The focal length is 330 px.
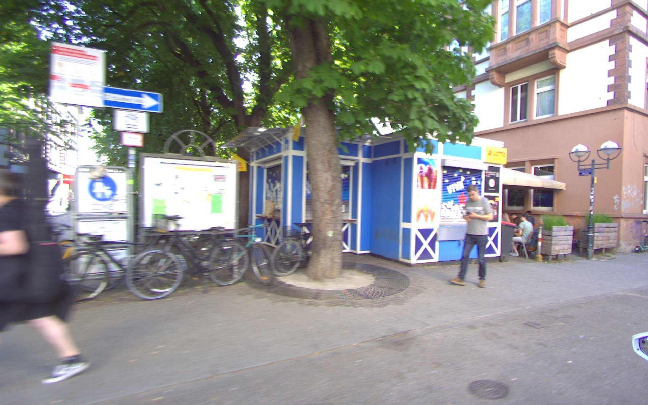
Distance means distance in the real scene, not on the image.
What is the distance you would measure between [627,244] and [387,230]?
1062 cm

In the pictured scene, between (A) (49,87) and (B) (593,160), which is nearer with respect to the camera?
(A) (49,87)

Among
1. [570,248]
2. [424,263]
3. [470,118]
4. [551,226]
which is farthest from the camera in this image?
[570,248]

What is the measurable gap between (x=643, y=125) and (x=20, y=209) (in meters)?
18.1

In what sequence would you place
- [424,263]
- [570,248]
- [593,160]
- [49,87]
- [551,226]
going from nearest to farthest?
1. [49,87]
2. [424,263]
3. [551,226]
4. [570,248]
5. [593,160]

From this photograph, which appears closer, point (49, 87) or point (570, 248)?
point (49, 87)

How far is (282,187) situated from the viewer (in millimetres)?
7884

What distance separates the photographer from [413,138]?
22.8ft

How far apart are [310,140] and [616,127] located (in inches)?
487

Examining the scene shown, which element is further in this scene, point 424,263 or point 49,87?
point 424,263

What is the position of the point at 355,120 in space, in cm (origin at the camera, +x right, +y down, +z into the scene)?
(57, -159, 655)

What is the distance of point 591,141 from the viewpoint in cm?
1261

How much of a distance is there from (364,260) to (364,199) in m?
1.53

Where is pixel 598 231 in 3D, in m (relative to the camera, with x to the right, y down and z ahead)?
(9.32, 0.87, 11.37)

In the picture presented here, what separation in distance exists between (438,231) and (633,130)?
10400 millimetres

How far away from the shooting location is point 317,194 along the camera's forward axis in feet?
20.3

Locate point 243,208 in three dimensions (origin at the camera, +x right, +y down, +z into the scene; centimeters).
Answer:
(-290, 10, 1153)

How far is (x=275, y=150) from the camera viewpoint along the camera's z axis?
8393mm

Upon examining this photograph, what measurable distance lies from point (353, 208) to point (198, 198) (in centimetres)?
449

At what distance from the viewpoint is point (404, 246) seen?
763cm

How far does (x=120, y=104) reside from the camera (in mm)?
5051

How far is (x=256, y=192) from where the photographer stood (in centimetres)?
1022

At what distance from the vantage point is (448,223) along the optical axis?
7.97 m
